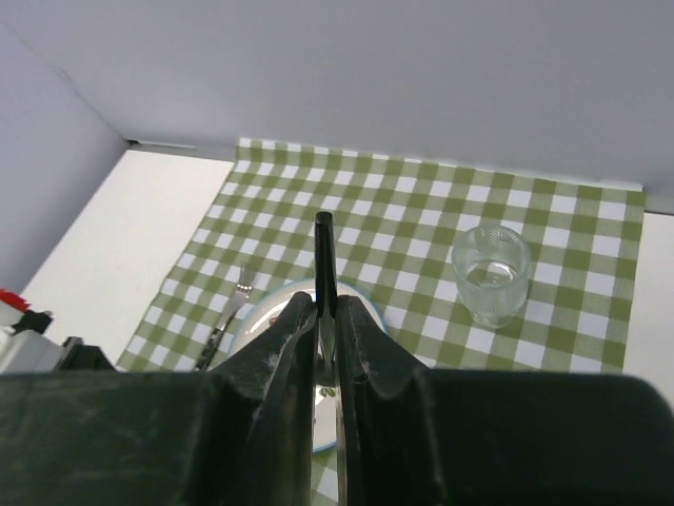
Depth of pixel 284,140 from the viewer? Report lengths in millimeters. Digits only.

689

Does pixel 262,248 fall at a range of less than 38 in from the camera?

yes

